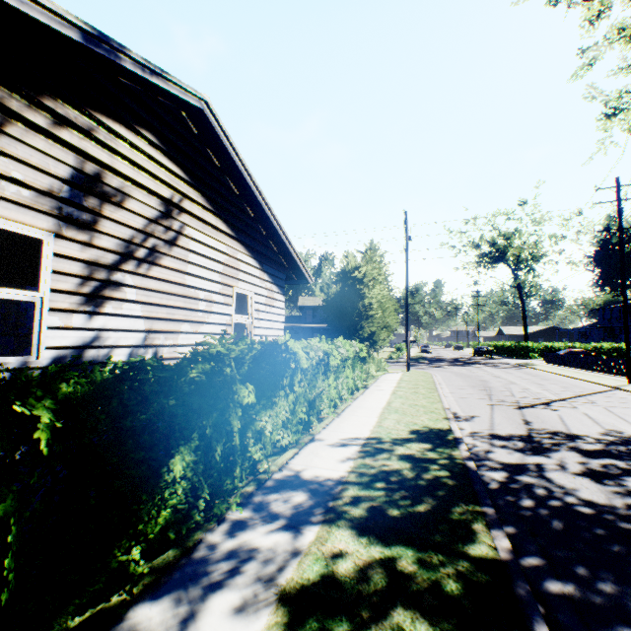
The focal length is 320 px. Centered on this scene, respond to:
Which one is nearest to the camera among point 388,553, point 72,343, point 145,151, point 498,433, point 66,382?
point 66,382

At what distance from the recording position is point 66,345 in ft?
13.2

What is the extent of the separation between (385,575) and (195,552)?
6.36ft

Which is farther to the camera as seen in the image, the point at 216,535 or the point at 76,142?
the point at 76,142

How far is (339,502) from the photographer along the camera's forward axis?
4352 mm

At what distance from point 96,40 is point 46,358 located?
3.94m

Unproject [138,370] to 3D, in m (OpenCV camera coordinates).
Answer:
(-1.58, 0.49, 2.82)

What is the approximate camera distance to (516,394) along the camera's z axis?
14.1m

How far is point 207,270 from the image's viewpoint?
673cm

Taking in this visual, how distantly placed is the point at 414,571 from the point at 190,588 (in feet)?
6.88

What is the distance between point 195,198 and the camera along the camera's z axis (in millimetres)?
6391

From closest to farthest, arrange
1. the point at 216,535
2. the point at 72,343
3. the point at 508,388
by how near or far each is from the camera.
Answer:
the point at 216,535, the point at 72,343, the point at 508,388

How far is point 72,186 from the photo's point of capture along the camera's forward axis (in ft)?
13.5

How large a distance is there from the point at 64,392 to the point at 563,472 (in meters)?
7.55

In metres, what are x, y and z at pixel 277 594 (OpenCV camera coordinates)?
(-0.33, 2.45, 2.78)

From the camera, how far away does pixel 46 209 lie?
3.82m

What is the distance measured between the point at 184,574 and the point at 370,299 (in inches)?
518

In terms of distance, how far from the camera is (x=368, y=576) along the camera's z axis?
299cm

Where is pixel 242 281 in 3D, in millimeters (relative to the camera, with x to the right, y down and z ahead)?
(-1872, -867, 8039)

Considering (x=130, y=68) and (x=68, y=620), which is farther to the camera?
(x=130, y=68)

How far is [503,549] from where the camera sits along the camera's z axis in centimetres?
340

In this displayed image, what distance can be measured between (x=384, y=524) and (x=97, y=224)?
5485 mm

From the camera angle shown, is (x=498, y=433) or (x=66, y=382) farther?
(x=498, y=433)
